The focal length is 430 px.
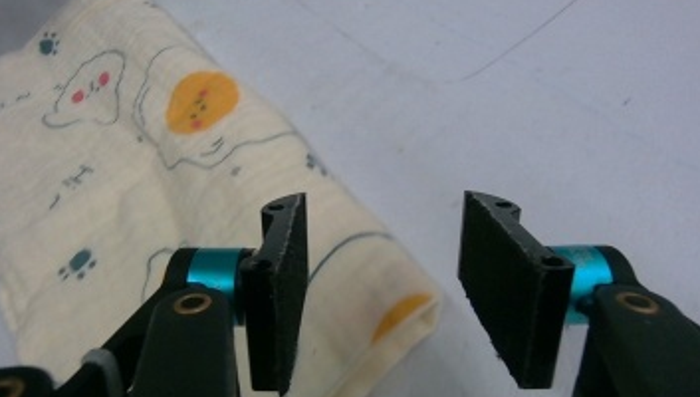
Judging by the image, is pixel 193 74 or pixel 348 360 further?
pixel 193 74

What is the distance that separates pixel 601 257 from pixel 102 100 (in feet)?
0.80

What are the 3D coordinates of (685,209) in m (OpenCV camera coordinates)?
(0.115, 0.004, 0.150)

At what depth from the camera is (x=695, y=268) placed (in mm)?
140

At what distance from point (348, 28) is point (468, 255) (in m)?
0.17

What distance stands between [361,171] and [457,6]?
108mm

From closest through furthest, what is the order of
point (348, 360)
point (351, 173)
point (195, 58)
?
point (348, 360) → point (351, 173) → point (195, 58)

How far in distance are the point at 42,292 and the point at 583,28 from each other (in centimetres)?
26.5

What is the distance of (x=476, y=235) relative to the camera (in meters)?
0.10

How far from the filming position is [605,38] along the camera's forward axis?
0.640ft

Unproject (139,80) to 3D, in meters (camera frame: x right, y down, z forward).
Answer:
(-0.104, -0.058, 0.211)

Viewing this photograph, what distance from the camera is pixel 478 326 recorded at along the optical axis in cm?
14.1

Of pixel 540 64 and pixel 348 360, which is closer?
pixel 348 360

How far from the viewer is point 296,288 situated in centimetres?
8.5

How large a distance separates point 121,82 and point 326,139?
11.6 centimetres

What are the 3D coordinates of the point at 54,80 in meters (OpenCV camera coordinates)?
(-0.176, -0.070, 0.252)

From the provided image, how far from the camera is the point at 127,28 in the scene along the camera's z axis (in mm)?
235

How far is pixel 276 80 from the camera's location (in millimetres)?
217

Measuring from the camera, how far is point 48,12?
0.29 meters

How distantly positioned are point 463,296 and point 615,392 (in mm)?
83

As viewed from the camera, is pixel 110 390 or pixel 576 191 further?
pixel 576 191

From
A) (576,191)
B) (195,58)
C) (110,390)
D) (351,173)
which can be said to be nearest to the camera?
(110,390)

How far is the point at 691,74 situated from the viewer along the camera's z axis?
17.8 centimetres
